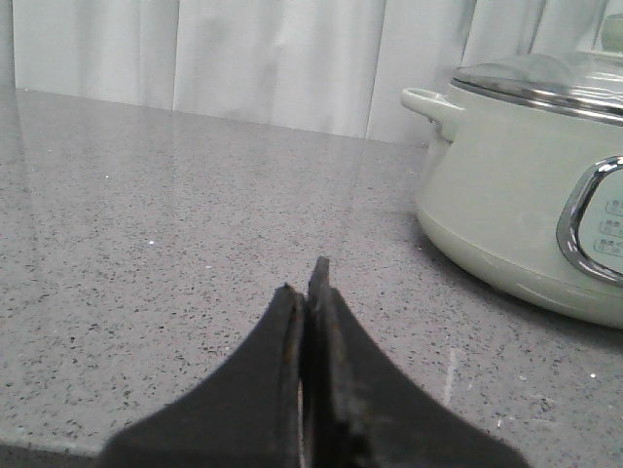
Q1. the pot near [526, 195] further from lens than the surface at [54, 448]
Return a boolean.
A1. True

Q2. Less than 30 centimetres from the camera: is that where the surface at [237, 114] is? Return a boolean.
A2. False

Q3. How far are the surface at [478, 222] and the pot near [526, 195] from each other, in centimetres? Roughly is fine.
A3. About 4 centimetres

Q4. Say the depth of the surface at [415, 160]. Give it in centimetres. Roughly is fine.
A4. About 68 centimetres

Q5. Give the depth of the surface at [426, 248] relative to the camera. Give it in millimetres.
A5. About 399 millimetres

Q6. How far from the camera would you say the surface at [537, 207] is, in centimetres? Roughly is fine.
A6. About 29 centimetres

